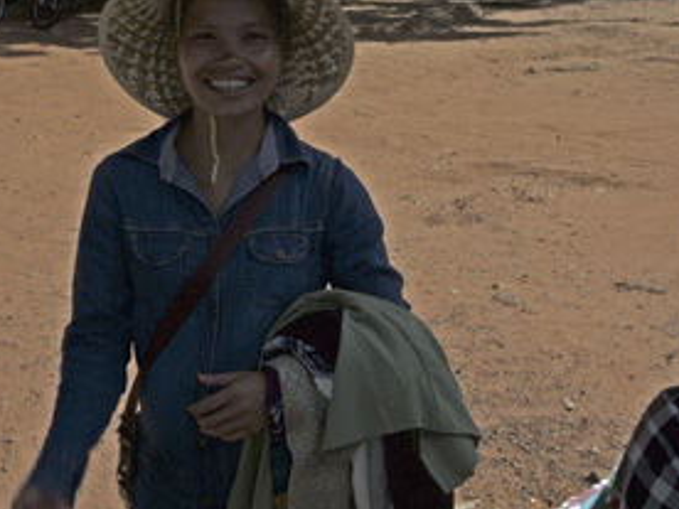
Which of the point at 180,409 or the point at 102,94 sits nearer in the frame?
the point at 180,409

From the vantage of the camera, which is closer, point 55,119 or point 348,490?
point 348,490

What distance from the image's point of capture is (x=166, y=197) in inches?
78.1

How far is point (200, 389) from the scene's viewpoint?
6.36 feet

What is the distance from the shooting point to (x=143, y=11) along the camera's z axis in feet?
7.04

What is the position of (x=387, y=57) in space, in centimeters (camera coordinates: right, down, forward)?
(51, -211, 1182)

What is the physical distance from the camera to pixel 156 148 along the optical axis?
202cm

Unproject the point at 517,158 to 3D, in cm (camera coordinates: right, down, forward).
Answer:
(121, -67, 774)

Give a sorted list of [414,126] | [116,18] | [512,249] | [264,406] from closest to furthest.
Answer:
[264,406] < [116,18] < [512,249] < [414,126]

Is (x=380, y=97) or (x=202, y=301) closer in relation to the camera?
(x=202, y=301)

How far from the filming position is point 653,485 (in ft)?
4.96

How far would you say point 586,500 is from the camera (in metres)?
1.93

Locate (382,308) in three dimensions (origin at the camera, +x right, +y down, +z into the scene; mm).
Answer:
(66, 84, 1824)

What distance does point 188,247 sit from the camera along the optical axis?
197 centimetres

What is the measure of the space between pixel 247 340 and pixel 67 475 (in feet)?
1.29

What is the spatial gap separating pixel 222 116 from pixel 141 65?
1.06 feet

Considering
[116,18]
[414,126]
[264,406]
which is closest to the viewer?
[264,406]

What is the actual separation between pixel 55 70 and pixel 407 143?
14.8ft

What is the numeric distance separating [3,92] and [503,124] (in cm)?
450

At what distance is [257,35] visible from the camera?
1990 mm

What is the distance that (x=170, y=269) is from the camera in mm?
1973

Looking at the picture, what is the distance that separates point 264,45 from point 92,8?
46.4ft

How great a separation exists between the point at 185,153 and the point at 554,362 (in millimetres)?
2886
